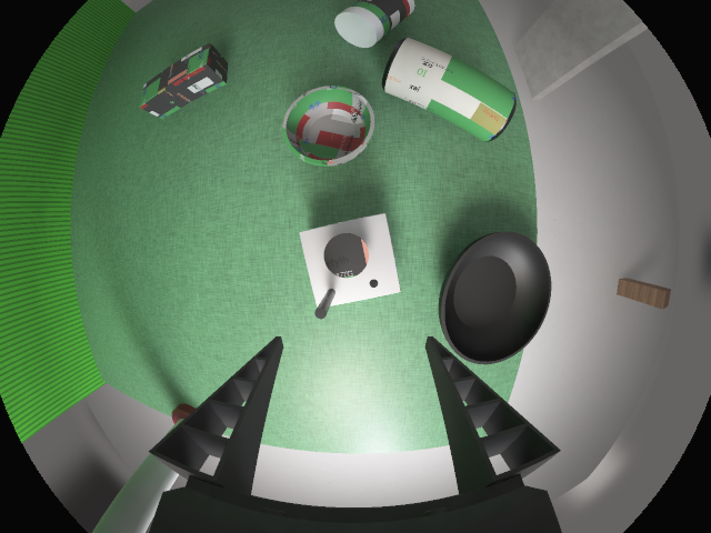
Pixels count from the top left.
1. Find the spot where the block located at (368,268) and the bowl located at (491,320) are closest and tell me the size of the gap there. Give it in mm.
Approx. 37 millimeters
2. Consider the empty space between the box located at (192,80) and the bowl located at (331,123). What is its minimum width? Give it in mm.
Approx. 129 millimeters
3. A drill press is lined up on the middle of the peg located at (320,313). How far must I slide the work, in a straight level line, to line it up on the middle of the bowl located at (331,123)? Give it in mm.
Approx. 151 millimeters
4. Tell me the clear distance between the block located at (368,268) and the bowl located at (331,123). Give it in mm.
Approx. 52 millimeters
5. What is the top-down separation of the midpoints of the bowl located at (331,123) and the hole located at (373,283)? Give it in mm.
Approx. 149 millimeters
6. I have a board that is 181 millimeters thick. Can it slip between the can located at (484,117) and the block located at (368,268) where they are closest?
No
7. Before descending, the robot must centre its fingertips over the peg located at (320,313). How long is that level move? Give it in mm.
Approx. 23 millimeters
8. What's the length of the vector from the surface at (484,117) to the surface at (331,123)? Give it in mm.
Approx. 149 millimeters
